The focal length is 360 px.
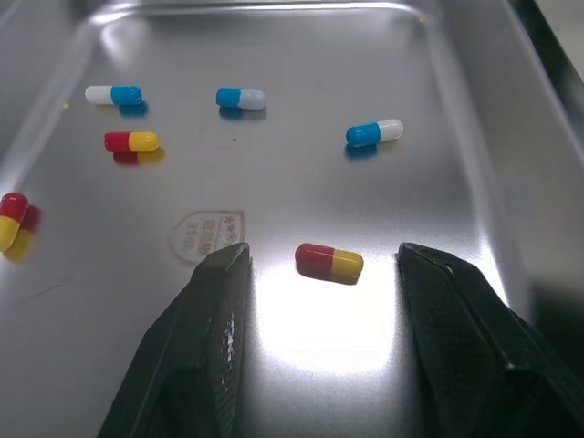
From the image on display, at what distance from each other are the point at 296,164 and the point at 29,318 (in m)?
0.093

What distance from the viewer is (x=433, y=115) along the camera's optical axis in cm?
13.4

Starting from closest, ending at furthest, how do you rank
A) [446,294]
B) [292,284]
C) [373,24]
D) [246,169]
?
[446,294] → [292,284] → [246,169] → [373,24]

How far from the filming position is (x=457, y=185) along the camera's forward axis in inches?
4.63

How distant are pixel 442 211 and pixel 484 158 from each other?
0.026 metres

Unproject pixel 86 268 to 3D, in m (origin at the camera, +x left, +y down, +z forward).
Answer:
(0.064, 0.015, 0.109)

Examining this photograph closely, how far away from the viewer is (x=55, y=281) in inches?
4.21

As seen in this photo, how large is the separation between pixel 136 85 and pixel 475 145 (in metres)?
0.137

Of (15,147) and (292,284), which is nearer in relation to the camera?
(292,284)

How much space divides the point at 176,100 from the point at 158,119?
12 millimetres

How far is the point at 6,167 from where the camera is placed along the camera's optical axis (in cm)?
12.7

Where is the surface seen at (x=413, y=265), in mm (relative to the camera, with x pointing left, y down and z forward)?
(-34, 13, 102)

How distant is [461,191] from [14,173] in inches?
6.13

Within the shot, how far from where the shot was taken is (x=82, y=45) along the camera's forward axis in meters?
0.165

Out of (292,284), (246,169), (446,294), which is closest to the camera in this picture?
(446,294)

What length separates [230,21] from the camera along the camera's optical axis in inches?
6.78

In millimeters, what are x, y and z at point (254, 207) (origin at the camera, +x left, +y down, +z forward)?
(13, -4, 117)

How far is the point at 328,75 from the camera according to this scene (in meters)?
0.149

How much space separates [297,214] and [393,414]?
6.1 cm

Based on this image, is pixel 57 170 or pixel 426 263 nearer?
pixel 426 263

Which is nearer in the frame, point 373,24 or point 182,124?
point 182,124

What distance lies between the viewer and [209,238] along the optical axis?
0.367 ft

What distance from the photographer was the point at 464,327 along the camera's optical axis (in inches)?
2.82
